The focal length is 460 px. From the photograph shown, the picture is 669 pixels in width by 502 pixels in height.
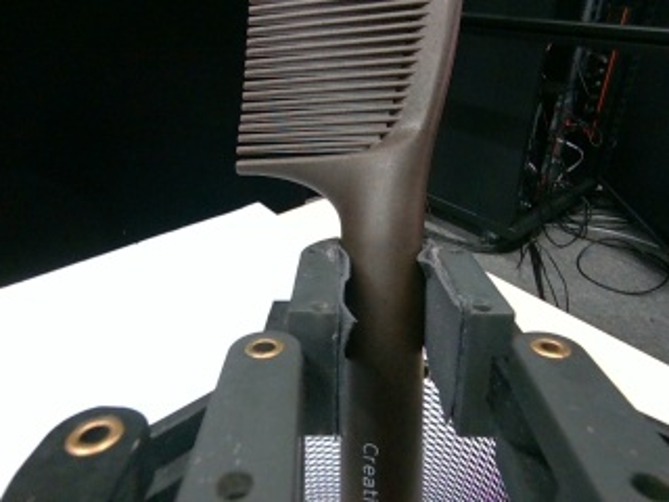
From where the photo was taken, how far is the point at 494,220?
1499mm

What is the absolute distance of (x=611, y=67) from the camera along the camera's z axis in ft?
4.951

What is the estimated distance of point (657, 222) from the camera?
53.45 inches

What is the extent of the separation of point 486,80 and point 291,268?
1218 mm

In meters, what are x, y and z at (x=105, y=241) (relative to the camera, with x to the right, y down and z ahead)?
(-0.222, -0.009, 0.443)

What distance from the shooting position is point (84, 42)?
1.218 ft

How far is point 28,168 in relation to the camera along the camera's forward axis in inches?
15.13

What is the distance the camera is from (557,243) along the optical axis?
1.539 metres

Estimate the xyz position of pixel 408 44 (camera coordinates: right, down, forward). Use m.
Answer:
(0.013, -0.037, 0.082)

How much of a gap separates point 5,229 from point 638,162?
5.545 ft

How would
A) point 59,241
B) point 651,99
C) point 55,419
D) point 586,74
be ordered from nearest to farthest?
1. point 55,419
2. point 59,241
3. point 651,99
4. point 586,74

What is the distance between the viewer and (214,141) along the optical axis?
18.77 inches

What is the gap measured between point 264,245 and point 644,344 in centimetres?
115.6

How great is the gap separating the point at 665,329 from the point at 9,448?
55.48 inches

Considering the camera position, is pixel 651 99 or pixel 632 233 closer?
pixel 651 99

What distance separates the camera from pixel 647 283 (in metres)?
1.336

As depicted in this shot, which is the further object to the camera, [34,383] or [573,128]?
[573,128]
